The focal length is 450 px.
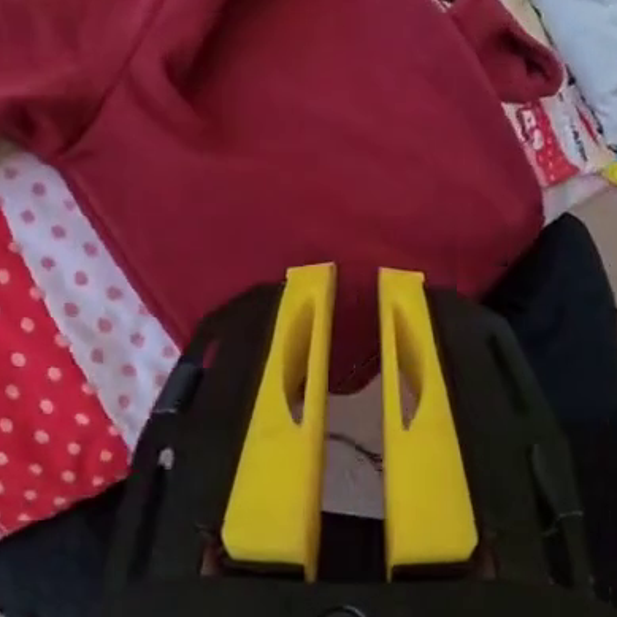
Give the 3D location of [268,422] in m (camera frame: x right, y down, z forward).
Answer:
(-0.008, 0.021, 0.082)

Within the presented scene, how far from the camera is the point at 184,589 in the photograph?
53 millimetres

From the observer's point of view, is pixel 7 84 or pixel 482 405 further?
pixel 7 84

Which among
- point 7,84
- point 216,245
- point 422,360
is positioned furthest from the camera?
point 216,245

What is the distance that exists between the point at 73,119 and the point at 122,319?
110 mm

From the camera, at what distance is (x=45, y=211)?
0.219 metres

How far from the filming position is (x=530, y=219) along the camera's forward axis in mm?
412

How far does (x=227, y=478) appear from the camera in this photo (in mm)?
74

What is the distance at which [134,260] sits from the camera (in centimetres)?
23.0

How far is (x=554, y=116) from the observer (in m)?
0.489

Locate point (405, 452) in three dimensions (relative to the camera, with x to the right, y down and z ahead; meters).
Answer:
(0.017, 0.026, 0.076)

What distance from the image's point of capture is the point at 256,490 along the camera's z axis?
72 mm

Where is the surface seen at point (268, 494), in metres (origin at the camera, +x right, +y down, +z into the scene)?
(-0.007, 0.031, 0.071)

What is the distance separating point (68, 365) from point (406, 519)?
0.206 meters

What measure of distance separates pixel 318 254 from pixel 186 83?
0.140 meters

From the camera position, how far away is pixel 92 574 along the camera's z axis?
222mm

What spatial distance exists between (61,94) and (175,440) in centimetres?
20.6

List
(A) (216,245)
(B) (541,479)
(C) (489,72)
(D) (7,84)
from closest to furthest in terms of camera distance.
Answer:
(B) (541,479) → (D) (7,84) → (A) (216,245) → (C) (489,72)

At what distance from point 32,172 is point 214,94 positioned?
12.2 cm

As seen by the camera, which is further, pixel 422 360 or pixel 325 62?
pixel 325 62

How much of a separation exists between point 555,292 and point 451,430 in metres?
0.479

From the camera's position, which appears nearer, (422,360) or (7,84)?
(422,360)

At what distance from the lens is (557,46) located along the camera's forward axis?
0.553m
